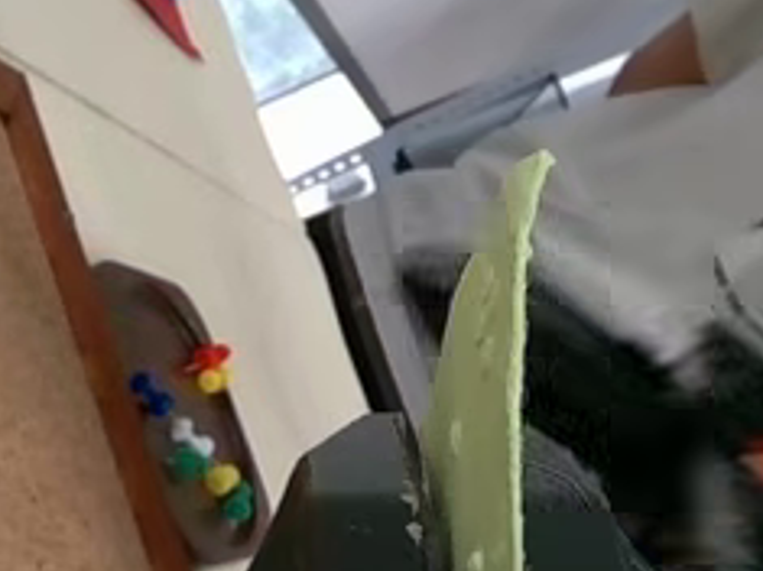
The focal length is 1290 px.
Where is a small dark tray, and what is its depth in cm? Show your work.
Location: (157, 326)
Edges: (137, 271), (238, 555)
Span in pixels = √((238 − 137)² + (555 − 271)²) = 301 px
Real span ≈ 8.9 cm
Distance from the camera = focal length × real span ÷ span in pixels = 1290 × 8.9 ÷ 301 = 38.1 cm
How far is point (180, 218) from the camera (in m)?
0.468
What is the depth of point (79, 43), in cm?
43.0
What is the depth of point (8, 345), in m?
0.271
